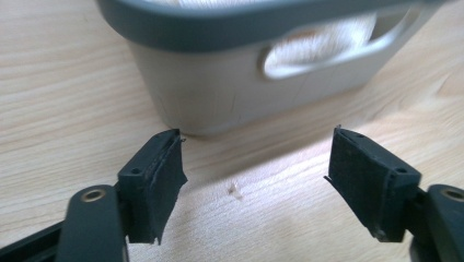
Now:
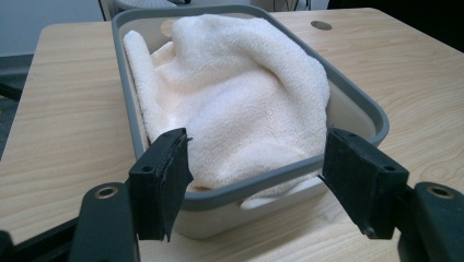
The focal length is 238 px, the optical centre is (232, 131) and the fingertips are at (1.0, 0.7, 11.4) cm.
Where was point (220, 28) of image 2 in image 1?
out of view
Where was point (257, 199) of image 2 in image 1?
[286, 66]
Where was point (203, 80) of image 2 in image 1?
out of view
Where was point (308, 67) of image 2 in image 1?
out of view
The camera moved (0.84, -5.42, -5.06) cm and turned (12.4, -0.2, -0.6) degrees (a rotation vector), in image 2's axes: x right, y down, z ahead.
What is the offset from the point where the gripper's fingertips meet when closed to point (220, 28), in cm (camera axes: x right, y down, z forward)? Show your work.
Match in image 1: out of view, so can't triangulate
Depth ≈ 24.8 cm
Right of the camera = (x - centre x) * depth / focal length = (220 - 232) * 24.8 / 238 = -1.3 cm
Down from the camera = (y - centre y) * depth / focal length = (28 - 131) * 24.8 / 238 = -10.7 cm
Offset = (right, down, depth) - fingertips = (-1.3, -10.7, 24.8) - (1.0, 0.7, 11.4) = (-2.3, -11.4, 13.4) cm
If I closed now, would that point be between the fingertips? no
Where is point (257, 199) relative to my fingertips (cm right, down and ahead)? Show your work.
Match in image 1: (286, 66)
Lens distortion: small
Without the rotation = (286, 66) rotated by (-12.4, 0.2, 0.6) degrees = (285, 120)
Parallax in y = 120 - 199 = -79 px
Pixels from centre = 120 - 131 = -11 px
Depth = (focal length * move down - pixels from centre * move ahead) / parallax = (238 * (-5.42) - (-11) * (-5.06)) / (-79) = (-1289.96 - 55.66) / (-79) = -1345.62 / (-79) = 17.0 cm
Right of the camera = (x - centre x) * depth / focal length = (257 - 232) * 17.0 / 238 = 1.8 cm
Down from the camera = (y - centre y) * depth / focal length = (199 - 131) * 17.0 / 238 = 4.9 cm
Offset = (right, down, depth) - fingertips = (1.8, 4.9, 17.0) - (1.0, 0.7, 11.4) = (0.8, 4.2, 5.6) cm
If I closed now, would that point be between the fingertips? no
